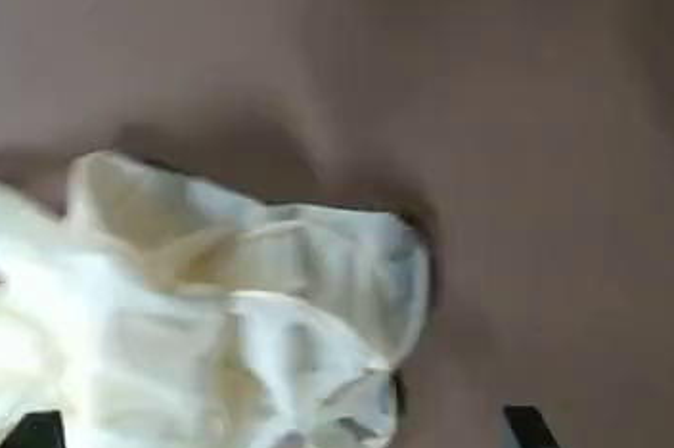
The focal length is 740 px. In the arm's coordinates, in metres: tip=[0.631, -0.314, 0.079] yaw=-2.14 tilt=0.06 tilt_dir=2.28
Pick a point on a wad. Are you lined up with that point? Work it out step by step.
Wad: at (157, 347)
Where the gripper would land: (300, 340)
Offset right in the image ≈ -0.037 m
Offset up in the image ≈ 0.000 m
Image right, in the arm's axes = (cos(yaw), sin(yaw)) = (cos(-2.14), sin(-2.14)) = (-0.539, -0.842)
Image up, in the arm's axes = (-sin(yaw), cos(yaw)) = (0.842, -0.539)
Move = offset right * image right + offset up * image up = -0.037 * (-0.539, -0.842) + 0.000 * (0.842, -0.539) = (0.020, 0.031) m
Target = tip + move = (0.631, -0.314) + (0.020, 0.031) = (0.651, -0.283) m
Length of the move = sqrt(0.020^2 + 0.031^2) = 0.037 m
Lined up (within 0.02 m)? 0.037 >= 0.02, so no
